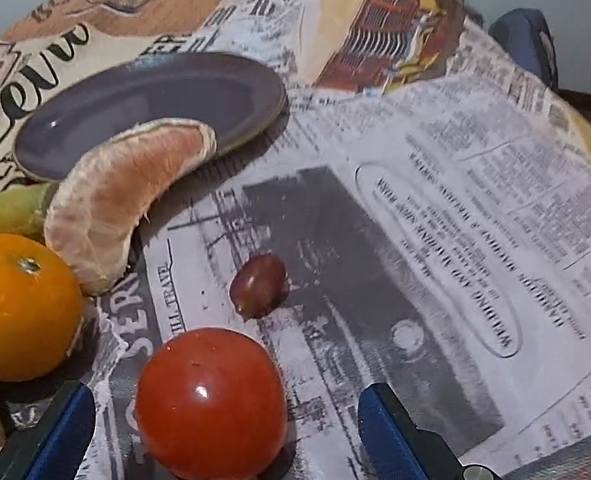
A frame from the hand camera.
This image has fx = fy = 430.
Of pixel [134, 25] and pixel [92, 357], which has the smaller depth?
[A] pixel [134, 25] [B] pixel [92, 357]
[B]
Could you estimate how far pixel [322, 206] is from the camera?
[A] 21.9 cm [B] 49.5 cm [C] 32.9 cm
[A]
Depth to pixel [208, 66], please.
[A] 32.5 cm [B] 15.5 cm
[A]
